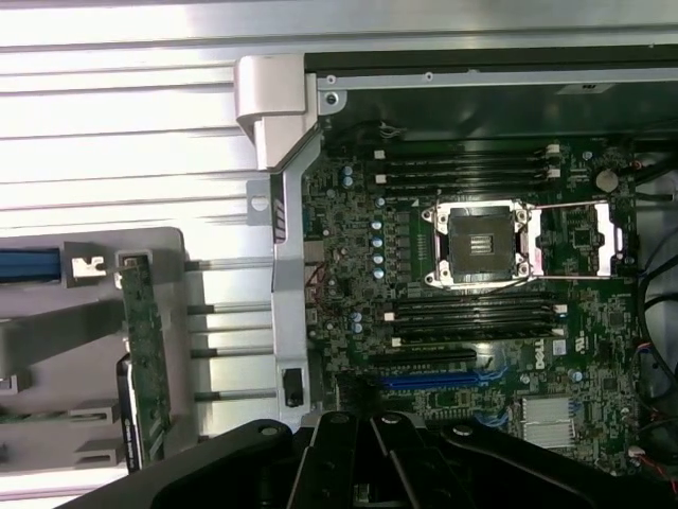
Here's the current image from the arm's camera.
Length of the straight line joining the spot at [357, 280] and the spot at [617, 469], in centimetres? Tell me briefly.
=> The actual distance between the spot at [357, 280] and the spot at [617, 469] is close to 29.1cm.
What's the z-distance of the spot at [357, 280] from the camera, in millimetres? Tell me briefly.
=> Looking through the camera, the spot at [357, 280] is about 360mm away.
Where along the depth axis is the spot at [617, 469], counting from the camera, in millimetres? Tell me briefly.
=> Seen from the camera, the spot at [617, 469] lies at a depth of 372mm.
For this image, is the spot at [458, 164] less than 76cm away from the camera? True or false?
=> True
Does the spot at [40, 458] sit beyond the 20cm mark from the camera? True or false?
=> True
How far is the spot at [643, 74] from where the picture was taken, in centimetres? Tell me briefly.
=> The spot at [643, 74] is at a depth of 21.4cm.
